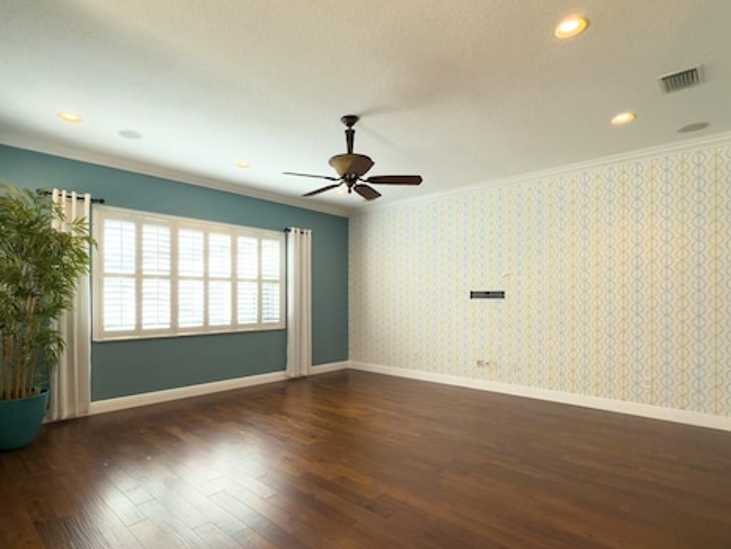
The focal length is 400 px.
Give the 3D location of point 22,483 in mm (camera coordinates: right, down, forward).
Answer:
(-2298, 1403, 2393)

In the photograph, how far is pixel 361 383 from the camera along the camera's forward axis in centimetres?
572

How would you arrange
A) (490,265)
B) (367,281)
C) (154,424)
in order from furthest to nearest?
(367,281)
(490,265)
(154,424)

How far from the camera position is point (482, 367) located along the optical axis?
18.3ft

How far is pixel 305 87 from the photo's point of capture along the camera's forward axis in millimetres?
2939

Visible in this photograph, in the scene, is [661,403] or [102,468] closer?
[102,468]

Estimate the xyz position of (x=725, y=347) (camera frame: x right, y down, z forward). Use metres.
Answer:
(3.31, 0.70, 4.09)

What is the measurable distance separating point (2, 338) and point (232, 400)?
2335 mm

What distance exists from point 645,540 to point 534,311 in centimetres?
324

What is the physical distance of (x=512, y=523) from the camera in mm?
2243

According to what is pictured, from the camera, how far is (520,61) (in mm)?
2748

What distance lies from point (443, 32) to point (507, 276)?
3.60 metres

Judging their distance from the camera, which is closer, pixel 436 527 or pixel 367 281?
pixel 436 527

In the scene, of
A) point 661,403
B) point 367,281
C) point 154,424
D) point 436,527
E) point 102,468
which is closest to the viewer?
point 436,527

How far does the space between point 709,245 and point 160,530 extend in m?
5.15

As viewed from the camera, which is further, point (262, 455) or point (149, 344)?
point (149, 344)

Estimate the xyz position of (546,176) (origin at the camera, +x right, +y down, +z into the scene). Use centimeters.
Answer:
(213, -116, 518)

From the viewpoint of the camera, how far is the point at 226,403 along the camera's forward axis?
445 cm

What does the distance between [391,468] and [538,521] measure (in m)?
0.99

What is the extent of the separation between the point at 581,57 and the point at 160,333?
465cm

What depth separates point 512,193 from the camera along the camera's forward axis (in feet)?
17.9

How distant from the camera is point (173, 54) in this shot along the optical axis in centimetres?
249

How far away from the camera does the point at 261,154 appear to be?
13.8ft
